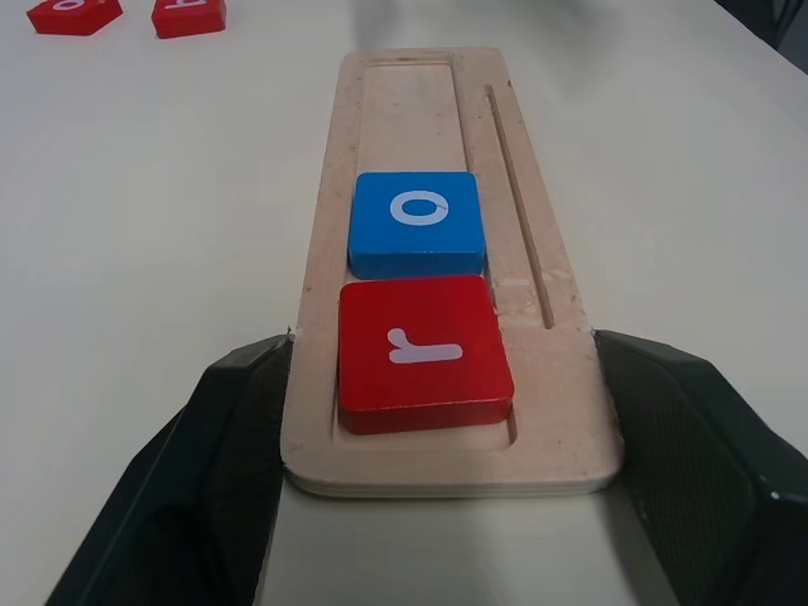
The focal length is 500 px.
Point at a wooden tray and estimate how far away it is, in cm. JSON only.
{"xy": [413, 110], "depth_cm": 16.4}
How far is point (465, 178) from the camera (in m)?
0.127
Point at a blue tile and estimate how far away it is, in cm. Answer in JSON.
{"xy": [417, 224], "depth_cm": 11.6}
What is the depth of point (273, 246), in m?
0.129
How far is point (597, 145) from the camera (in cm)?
15.3
